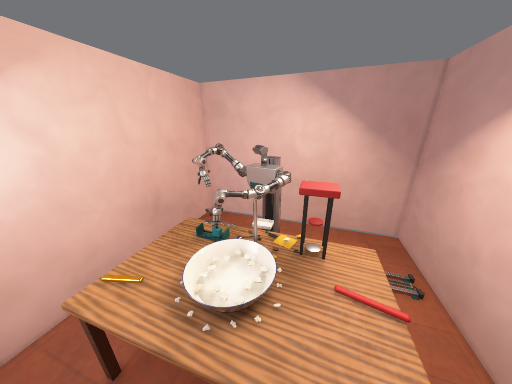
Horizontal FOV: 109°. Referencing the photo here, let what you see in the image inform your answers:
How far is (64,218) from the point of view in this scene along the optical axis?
60.65 inches

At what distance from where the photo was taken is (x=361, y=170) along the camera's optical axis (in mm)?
2619

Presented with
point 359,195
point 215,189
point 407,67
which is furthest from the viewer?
point 215,189

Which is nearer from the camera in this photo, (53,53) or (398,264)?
(53,53)

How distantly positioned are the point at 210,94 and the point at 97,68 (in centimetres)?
157.2

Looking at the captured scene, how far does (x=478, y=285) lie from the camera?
53.80 inches

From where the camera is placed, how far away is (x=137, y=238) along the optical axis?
2207mm

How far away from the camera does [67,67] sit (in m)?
1.462

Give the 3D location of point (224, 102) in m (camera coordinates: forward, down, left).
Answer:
(2.949, -1.445, 0.508)

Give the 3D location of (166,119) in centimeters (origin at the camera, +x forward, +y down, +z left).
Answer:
(243.3, -96.5, 119.2)

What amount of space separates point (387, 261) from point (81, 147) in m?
3.439

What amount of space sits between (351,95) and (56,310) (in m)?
3.795

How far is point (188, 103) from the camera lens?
2792 mm

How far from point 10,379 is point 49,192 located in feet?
4.175

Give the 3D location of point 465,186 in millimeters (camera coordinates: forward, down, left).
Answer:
(1584, -48, -1816)

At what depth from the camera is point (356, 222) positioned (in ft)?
9.454

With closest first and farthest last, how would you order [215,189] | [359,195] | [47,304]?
1. [47,304]
2. [359,195]
3. [215,189]

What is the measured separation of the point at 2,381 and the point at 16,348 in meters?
0.193

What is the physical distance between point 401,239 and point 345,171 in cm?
124.1

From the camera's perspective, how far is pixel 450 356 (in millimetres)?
1321

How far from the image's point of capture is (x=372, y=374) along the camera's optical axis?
68.6 cm

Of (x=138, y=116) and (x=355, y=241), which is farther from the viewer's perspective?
(x=355, y=241)

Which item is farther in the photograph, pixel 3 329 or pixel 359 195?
pixel 359 195
